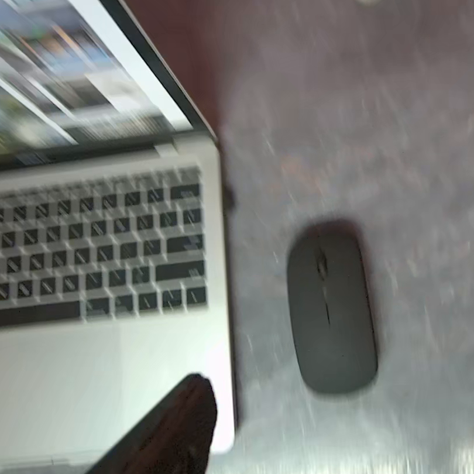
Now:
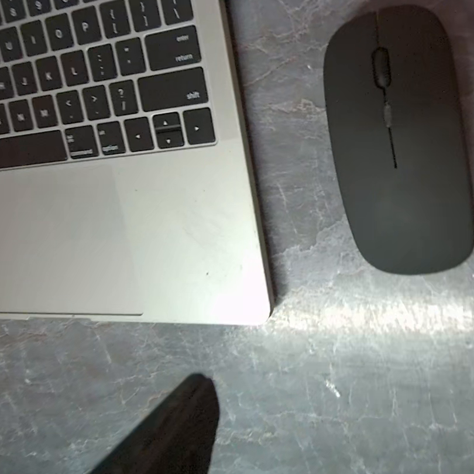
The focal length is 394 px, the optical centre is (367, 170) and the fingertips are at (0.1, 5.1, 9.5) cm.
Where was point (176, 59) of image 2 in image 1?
[187, 253]
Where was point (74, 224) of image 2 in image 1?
[74, 374]
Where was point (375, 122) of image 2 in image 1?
[316, 293]
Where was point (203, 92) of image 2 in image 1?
[203, 274]
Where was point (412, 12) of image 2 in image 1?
[339, 229]
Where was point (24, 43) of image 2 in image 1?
[68, 236]
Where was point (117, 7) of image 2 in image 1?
[149, 218]
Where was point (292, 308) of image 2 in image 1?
[250, 434]
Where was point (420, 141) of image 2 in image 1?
[343, 305]
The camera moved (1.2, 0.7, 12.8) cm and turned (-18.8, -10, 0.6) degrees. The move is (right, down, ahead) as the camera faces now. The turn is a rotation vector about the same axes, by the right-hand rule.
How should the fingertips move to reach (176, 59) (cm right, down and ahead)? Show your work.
In image 1: (187, 253)
Lens distortion: small
With the camera's turn undone = (187, 253) rotated by (18.8, 10, -0.6) degrees = (267, 122)
Parallax in x = 267 − 176 = 91 px
Pixels from centre = 267 − 367 = -100 px
Depth = (focal length × move right − pixels from centre × move ahead) / parallax = (394 × 1.2 − (-100) × 12.8) / 91 = (472.8 − (-1280)) / 91 = 1752.8 / 91 = 19.3 cm
Right of the camera ≈ -9.3 cm
Down from the camera ≈ -5.1 cm
Offset = (right, down, depth) − fingertips = (-9.3, -5.1, 19.3) − (0.1, 5.1, 9.5) = (-9.4, -10.2, 9.8) cm
Between the fingers? no
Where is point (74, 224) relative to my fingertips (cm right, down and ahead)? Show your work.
In image 1: (74, 374)
Lens distortion: small
With the camera's turn undone = (74, 374) rotated by (18.8, 10, -0.6) degrees = (192, 220)
Parallax in x = 192 − 74 = 118 px
Pixels from centre = 192 − 367 = -175 px
Depth = (focal length × move right − pixels from centre × move ahead) / parallax = (394 × 1.2 − (-175) × 12.8) / 118 = (472.8 − (-2240)) / 118 = 2712.8 / 118 = 23.0 cm
Right of the camera ≈ -17.2 cm
Down from the camera ≈ 2.9 cm
Offset = (right, down, depth) − fingertips = (-17.2, 2.9, 23.0) − (0.1, 5.1, 9.5) = (-17.3, -2.2, 13.5) cm
Between the fingers? no
